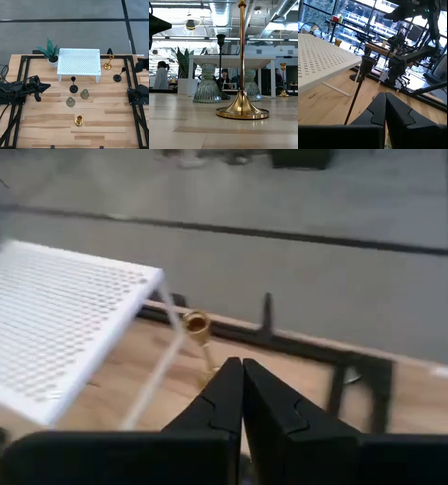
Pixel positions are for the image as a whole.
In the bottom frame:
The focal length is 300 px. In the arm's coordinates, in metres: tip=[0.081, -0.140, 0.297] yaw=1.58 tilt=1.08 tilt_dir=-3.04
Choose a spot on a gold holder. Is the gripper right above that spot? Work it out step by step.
Gold holder: at (197, 326)
Spot straight below the gripper: (263, 480)
Gap right in the picture ≈ -0.058 m
Gap up in the picture ≈ 0.164 m
Picture right, in the arm's axes = (cos(yaw), sin(yaw)) = (cos(1.58), sin(1.58)) = (-0.009, 1.000)
Picture up, in the arm's axes = (-sin(yaw), cos(yaw)) = (-1.000, -0.009)
Move = gap right * picture right + gap up * picture up = -0.058 * (-0.009, 1.000) + 0.164 * (-1.000, -0.009) = (-0.163, -0.059) m
Target = tip + move = (0.081, -0.140) + (-0.163, -0.059) = (-0.082, -0.199) m
Length of the move = sqrt((-0.163)^2 + (-0.059)^2) = 0.173 m
Lined up (within 0.02 m)? 0.173 >= 0.02, so no
